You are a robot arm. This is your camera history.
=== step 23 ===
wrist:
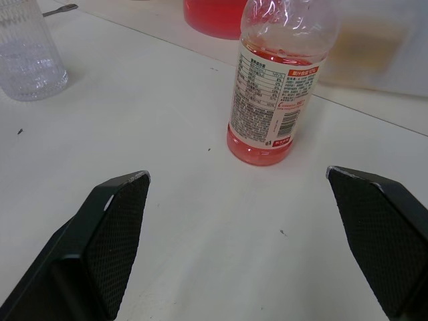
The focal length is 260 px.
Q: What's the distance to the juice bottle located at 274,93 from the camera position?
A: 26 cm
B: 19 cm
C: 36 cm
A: B
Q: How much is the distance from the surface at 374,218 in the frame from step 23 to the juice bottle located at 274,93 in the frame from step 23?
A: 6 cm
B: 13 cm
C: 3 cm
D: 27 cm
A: B
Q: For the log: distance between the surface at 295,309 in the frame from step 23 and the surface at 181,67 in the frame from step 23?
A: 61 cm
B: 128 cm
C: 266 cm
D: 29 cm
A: D
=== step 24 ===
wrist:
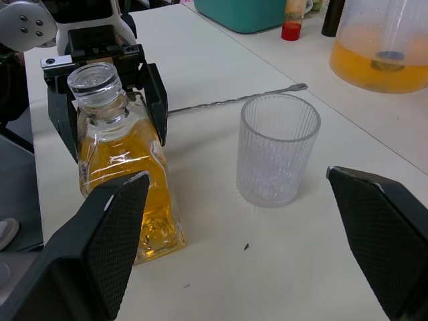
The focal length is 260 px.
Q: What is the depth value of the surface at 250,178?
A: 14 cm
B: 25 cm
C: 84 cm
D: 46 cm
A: B
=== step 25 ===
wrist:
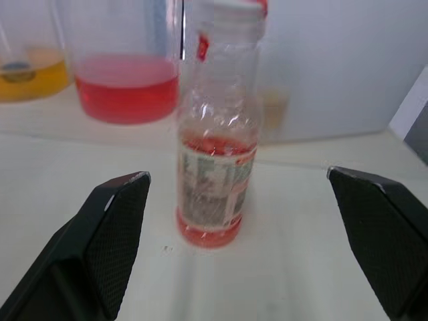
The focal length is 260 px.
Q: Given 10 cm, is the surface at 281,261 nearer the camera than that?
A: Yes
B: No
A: B
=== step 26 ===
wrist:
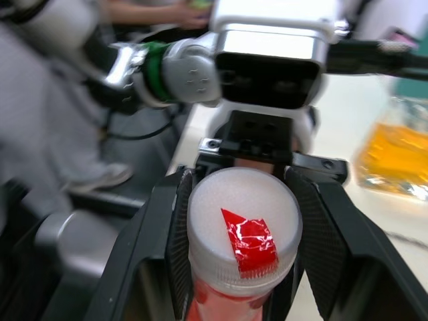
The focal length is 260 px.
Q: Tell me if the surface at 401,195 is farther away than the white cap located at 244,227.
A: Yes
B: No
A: A
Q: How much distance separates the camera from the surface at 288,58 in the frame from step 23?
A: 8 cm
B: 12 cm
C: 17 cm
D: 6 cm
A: C
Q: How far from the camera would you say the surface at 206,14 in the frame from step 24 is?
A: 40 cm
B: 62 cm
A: B
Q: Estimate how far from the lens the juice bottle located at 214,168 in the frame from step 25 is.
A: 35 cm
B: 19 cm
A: B
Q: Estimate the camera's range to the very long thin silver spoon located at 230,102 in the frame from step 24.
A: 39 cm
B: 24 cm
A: A
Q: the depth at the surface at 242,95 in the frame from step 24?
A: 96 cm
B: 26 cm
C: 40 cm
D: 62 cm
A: C
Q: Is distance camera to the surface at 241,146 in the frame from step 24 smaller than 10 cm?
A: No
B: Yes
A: A
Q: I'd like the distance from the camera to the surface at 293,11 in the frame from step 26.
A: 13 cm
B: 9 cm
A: B
